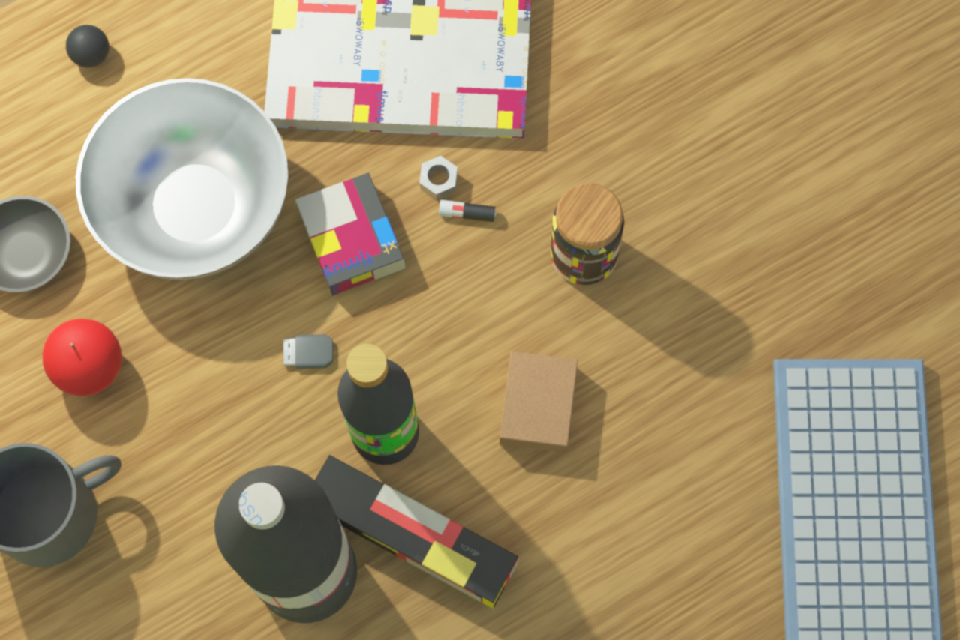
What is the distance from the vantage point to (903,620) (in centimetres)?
154.7

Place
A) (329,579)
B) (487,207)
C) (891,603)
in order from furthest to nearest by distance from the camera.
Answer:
(487,207)
(891,603)
(329,579)

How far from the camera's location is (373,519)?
1.56m

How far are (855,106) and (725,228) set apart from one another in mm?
171

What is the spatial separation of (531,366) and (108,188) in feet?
1.35

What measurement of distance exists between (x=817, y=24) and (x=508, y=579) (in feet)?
1.95

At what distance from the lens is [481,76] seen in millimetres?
1685

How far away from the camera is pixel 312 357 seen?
64.03 inches

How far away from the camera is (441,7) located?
1.71 metres

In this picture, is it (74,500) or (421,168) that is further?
(421,168)

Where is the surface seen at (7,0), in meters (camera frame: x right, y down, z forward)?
(-0.688, -0.466, 2.684)

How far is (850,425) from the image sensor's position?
5.232ft

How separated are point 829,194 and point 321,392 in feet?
1.62

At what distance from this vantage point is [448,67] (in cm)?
168.8

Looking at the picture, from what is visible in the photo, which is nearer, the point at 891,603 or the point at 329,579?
the point at 329,579

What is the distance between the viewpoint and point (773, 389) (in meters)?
1.62

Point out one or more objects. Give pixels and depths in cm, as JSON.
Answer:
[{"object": "jar", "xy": [586, 234], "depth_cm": 154.9}, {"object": "nut", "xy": [433, 168], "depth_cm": 167.3}]

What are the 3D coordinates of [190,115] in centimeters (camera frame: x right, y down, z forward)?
(-26.3, -18.5, 166.9)
